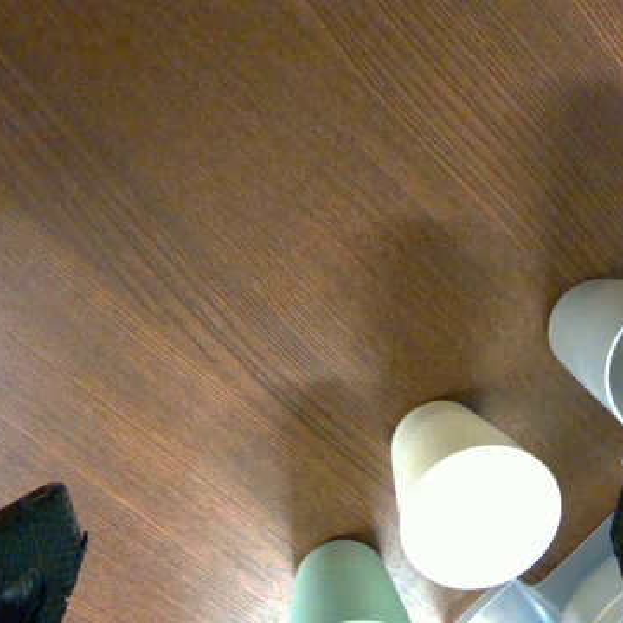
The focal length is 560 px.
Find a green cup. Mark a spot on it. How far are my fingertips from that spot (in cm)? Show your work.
Where the fingertips would meet: pixel (347, 511), depth ~ 9.5 cm
Green cup: pixel (345, 590), depth ~ 29.6 cm
Forward = object depth - fingertip depth = 29.6 - 9.5 = 20.1 cm
Right of the fingertips ~ -0.3 cm
Down from the fingertips ~ 11.3 cm
Straight-line distance = sqrt(forward**2 + right**2 + down**2) = sqrt(20.1**2 + (-0.3)**2 + 11.3**2) = 23.1 cm
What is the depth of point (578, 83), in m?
0.309
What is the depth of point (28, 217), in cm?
29.1
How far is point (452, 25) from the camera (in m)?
0.294
